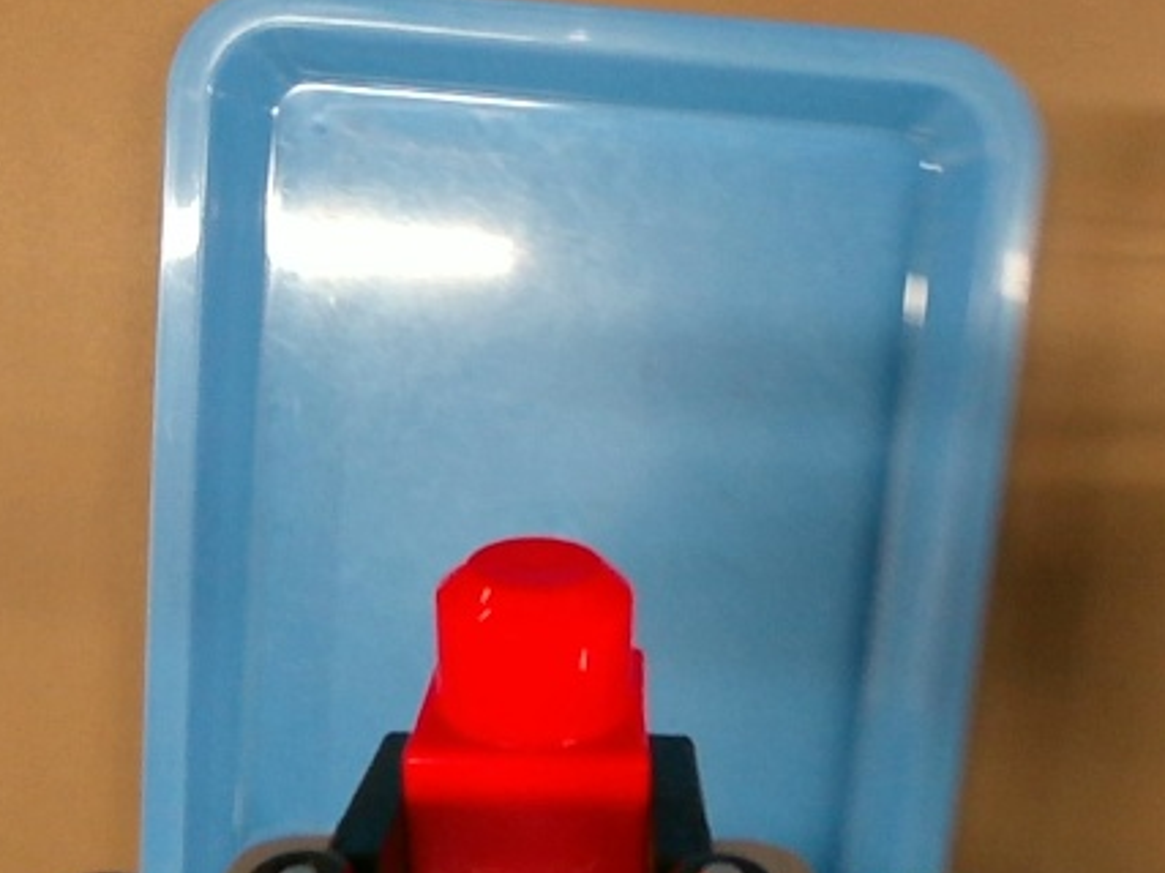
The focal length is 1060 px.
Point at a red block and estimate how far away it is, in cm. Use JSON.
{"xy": [525, 792], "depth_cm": 13.3}
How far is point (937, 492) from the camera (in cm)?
33.6
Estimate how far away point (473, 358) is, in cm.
35.3
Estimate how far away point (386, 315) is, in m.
0.351
